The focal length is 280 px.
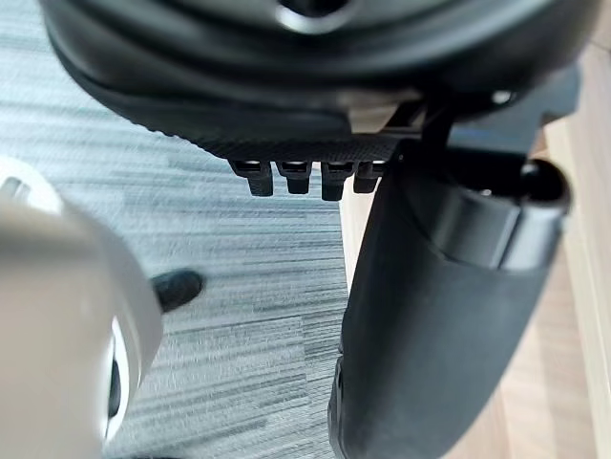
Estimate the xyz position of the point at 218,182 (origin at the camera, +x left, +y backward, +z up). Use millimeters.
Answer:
(207, -595, 128)

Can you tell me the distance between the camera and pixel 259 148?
0.070m

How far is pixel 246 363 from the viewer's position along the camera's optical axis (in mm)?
570

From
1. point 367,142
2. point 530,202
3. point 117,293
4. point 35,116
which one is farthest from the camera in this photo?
point 35,116

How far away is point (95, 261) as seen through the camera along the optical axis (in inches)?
5.26

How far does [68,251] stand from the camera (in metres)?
0.116

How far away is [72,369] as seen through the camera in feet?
0.362

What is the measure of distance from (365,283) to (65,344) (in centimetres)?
11.9

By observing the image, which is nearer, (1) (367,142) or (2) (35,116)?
(1) (367,142)

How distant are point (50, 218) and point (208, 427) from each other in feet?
1.812

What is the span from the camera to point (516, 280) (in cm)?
4.4

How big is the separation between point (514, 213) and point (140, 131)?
66.6cm

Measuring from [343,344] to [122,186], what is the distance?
601 mm

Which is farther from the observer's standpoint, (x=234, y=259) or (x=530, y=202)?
(x=234, y=259)

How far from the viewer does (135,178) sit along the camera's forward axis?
1.764ft

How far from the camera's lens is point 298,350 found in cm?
61.4

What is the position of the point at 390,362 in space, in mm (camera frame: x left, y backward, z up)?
(-13, -53, -22)

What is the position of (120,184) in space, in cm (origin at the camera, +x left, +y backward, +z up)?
(36.3, -52.8, 11.0)

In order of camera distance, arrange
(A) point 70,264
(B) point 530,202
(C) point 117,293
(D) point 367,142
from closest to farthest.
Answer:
(B) point 530,202 < (D) point 367,142 < (A) point 70,264 < (C) point 117,293

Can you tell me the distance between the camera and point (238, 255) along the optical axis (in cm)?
59.1

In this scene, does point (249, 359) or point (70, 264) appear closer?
point (70, 264)

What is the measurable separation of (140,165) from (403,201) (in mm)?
623

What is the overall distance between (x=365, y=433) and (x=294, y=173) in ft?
0.343
